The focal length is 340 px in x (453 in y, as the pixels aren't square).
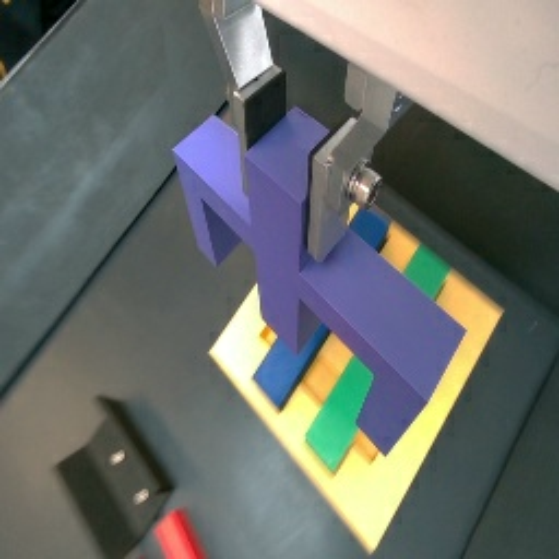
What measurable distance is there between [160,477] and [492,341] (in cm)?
41.6

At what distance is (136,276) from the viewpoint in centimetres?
51.0

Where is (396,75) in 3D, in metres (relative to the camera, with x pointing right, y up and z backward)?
(0.026, 0.032, -0.072)

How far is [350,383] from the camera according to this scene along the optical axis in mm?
342

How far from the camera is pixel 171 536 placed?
376 mm

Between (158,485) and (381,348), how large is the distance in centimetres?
33.5

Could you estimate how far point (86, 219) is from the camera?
50.6 centimetres

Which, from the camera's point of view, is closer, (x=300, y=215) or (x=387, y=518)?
(x=300, y=215)

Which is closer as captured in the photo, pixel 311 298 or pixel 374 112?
pixel 374 112

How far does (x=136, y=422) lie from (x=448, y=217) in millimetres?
453

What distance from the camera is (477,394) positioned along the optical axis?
0.395m

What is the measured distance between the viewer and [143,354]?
47.3cm

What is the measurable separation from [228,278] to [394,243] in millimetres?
225

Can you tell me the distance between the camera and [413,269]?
1.197 ft

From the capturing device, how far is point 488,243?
41.2 cm

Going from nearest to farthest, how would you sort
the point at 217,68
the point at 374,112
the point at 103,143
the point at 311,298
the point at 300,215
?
the point at 374,112 → the point at 300,215 → the point at 311,298 → the point at 103,143 → the point at 217,68

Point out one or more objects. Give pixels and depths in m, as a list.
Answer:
- black fixture [114,477]: 0.425 m
- yellow board [468,350]: 0.360 m

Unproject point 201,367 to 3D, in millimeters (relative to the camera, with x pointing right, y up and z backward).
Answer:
(-95, -89, -455)
